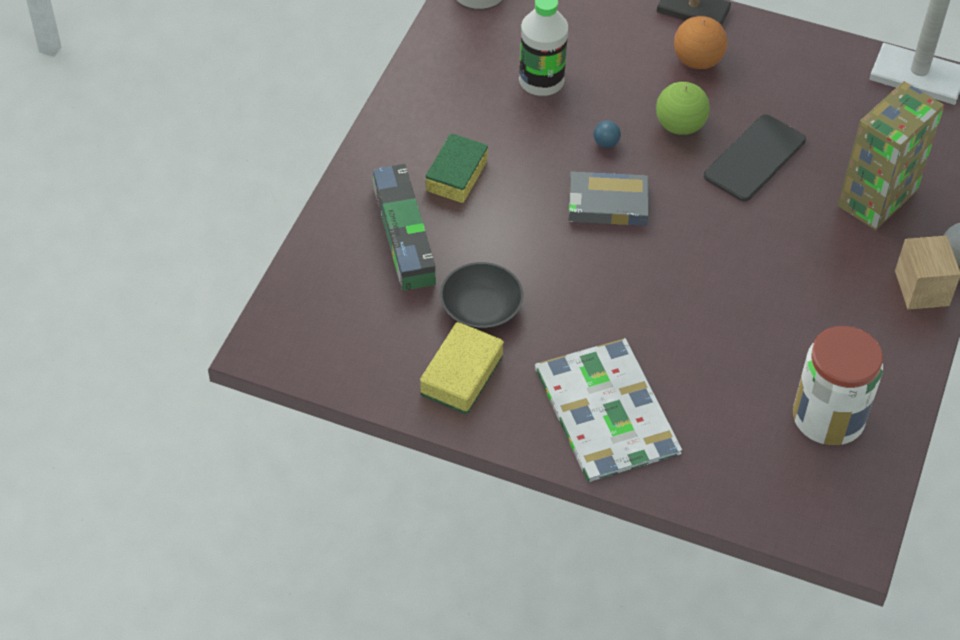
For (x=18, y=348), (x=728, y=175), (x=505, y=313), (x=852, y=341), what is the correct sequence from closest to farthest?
(x=852, y=341)
(x=505, y=313)
(x=728, y=175)
(x=18, y=348)

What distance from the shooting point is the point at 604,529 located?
3.124 meters

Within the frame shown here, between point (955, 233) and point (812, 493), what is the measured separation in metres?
0.426

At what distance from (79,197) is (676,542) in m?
1.365

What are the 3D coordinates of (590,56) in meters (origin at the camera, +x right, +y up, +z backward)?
(0.158, 0.378, -2.595)

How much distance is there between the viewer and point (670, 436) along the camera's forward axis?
7.180 feet

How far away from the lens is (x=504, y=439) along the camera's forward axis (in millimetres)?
2193

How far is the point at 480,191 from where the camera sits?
2.435 meters

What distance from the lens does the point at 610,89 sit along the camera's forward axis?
2.556 meters

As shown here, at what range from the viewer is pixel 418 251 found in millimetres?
2319

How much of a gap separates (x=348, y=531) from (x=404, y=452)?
187 mm

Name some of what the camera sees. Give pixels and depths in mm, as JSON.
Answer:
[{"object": "bottle", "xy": [543, 49], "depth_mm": 2475}, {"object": "jar", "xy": [838, 385], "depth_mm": 2100}]

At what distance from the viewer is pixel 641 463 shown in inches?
85.52

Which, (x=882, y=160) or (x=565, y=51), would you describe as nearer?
(x=882, y=160)

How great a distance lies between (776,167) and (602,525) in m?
0.895

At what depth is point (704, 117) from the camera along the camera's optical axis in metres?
2.470

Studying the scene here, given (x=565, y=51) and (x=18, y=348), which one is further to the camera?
(x=18, y=348)

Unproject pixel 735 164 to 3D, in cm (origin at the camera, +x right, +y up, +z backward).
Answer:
(34.8, 21.2, -246.2)
